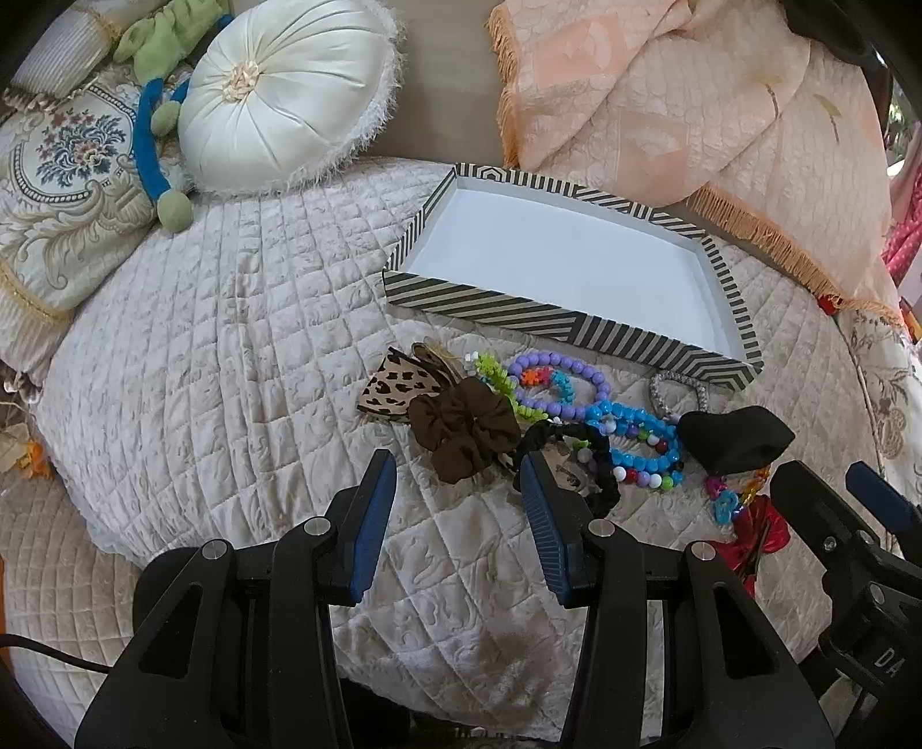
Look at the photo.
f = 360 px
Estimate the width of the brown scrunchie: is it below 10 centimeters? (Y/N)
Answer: Y
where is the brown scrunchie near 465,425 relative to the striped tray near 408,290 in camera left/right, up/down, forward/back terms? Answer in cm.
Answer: right: 4.1, down: 9.0, back: 8.1
